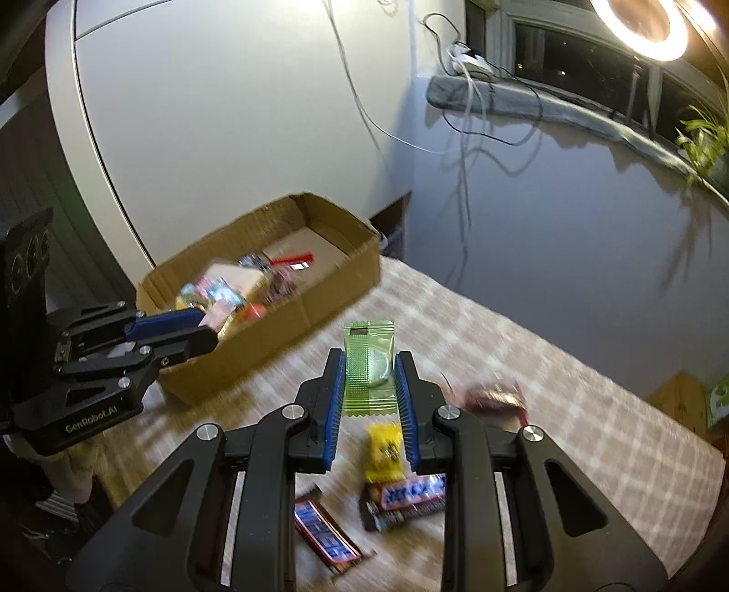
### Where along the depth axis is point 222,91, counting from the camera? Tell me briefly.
It's 265 mm away.

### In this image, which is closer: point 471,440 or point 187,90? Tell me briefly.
Going with point 471,440.

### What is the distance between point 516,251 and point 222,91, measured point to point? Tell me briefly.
Roughly 683 mm.

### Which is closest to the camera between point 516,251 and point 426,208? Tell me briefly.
Point 516,251 is nearer the lens.

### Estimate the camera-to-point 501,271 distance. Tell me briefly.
Depth: 683 mm.

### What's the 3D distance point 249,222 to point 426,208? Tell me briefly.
About 533 mm.

